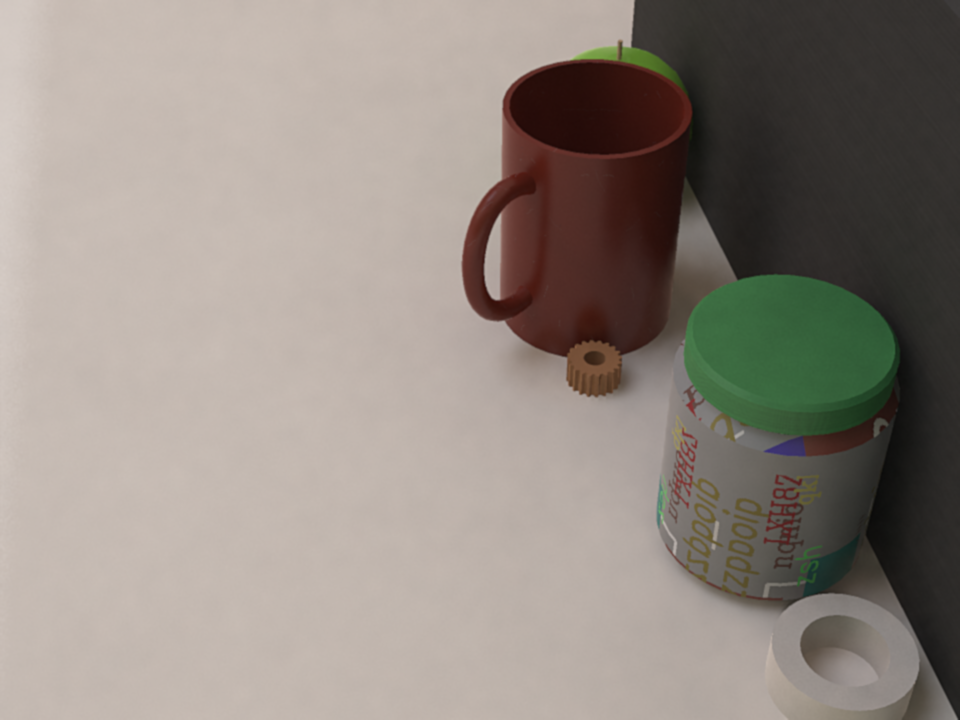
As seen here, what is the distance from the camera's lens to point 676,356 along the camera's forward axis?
55.2cm

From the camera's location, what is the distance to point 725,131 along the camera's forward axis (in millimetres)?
716

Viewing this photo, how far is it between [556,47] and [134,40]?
0.848 ft

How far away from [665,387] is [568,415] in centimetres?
4.8

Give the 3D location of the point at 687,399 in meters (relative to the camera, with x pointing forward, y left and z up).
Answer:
(0.533, -0.075, -0.014)

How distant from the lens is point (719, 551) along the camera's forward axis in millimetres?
556

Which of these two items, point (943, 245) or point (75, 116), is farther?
point (75, 116)

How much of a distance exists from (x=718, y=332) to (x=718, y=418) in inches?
1.27

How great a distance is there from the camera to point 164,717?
20.90 inches

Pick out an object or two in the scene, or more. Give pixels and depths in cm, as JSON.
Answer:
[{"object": "jar", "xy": [776, 435], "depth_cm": 51.4}]

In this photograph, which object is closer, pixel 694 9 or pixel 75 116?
pixel 694 9

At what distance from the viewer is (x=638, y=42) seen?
85.5 cm

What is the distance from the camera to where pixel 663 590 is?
0.58m

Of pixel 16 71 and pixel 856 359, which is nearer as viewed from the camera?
pixel 856 359

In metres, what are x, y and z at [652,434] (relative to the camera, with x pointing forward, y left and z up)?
(0.642, -0.075, -0.032)

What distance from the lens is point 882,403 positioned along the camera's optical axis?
520 mm

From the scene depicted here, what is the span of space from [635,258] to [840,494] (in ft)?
0.53

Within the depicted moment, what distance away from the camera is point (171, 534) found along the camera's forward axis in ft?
1.96
